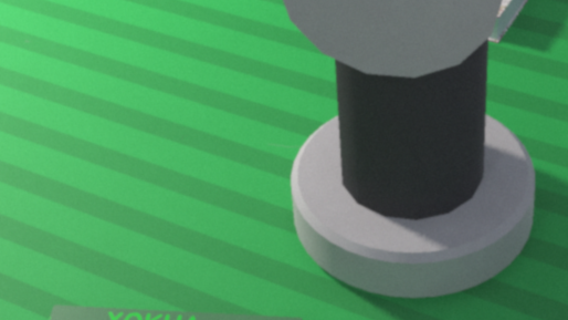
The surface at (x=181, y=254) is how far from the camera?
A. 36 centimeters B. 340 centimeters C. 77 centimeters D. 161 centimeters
C
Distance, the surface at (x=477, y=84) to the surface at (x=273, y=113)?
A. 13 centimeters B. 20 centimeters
B
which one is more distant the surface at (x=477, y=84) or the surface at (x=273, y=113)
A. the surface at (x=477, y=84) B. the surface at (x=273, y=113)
B
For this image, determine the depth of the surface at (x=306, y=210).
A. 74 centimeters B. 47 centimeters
A
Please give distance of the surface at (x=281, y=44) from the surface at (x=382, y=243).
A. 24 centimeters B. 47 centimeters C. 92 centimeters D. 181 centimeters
A
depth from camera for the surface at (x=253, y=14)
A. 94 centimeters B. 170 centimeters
A
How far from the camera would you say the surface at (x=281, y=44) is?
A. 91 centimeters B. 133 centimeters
A
